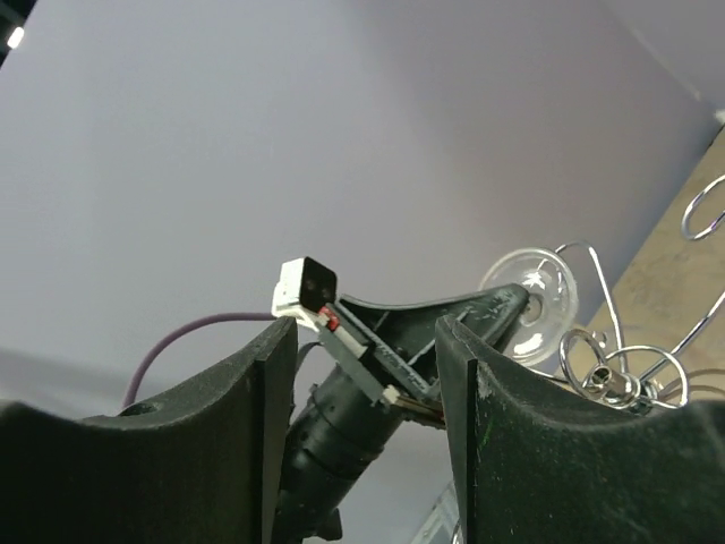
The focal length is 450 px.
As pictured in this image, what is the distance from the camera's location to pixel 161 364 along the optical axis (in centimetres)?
70.3

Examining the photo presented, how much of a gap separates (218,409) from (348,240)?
0.619 meters

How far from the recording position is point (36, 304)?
25.78 inches

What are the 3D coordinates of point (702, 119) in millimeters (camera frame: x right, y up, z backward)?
(563, 268, -744)

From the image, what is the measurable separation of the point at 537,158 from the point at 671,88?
26.0 centimetres

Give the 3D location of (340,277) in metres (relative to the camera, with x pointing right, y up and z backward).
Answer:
(-0.046, 0.001, -0.700)

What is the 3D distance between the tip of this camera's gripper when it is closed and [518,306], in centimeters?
12.9

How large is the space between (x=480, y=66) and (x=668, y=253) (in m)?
0.396

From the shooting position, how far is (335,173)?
664mm

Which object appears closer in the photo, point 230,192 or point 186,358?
point 230,192

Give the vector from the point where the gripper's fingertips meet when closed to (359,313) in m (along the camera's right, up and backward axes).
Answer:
(-0.006, -0.007, -0.144)

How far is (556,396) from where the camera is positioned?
3.23 inches

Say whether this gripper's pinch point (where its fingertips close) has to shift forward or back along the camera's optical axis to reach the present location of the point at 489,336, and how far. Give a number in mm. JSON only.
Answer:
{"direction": "forward", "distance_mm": 97}

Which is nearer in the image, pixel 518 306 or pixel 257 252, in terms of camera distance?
pixel 518 306

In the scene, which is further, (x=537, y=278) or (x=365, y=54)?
(x=365, y=54)

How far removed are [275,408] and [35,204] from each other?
688mm

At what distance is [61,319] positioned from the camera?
2.182 ft

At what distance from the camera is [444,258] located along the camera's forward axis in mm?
712

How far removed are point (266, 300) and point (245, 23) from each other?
15.57 inches

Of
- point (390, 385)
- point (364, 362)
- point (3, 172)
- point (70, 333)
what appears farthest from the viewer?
point (70, 333)

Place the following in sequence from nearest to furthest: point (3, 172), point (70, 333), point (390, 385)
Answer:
1. point (390, 385)
2. point (3, 172)
3. point (70, 333)

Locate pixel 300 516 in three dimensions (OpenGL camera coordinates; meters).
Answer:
(-0.043, -0.147, -0.272)

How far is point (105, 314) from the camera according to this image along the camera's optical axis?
0.672 metres

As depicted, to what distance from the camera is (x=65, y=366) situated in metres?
0.683

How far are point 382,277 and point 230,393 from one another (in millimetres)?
625

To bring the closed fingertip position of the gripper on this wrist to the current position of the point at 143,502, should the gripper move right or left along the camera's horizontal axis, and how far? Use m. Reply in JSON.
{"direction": "left", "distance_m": 0.027}

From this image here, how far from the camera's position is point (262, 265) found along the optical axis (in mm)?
683
